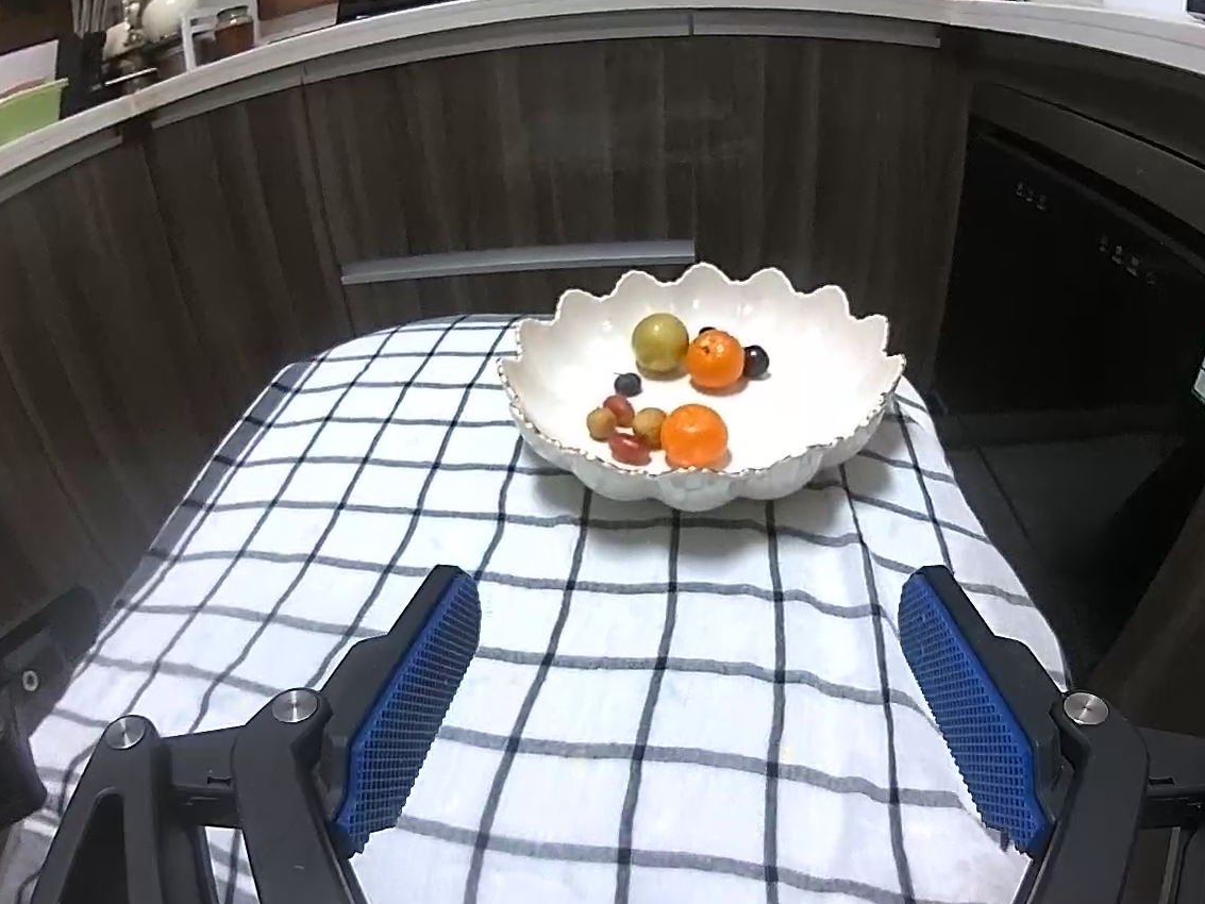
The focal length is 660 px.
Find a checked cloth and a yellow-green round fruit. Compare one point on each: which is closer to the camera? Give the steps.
Checked cloth: at (638, 614), depth ≈ 34.8 cm
Yellow-green round fruit: at (660, 340), depth ≈ 52.4 cm
Comparison: 34.8 < 52.4
Closer to the camera: checked cloth
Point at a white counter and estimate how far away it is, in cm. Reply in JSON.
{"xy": [572, 7], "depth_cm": 75.3}
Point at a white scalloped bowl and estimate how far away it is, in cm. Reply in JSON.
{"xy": [818, 360], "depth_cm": 51.8}
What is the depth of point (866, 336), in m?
0.489
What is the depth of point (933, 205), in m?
0.945
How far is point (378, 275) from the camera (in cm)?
97.6
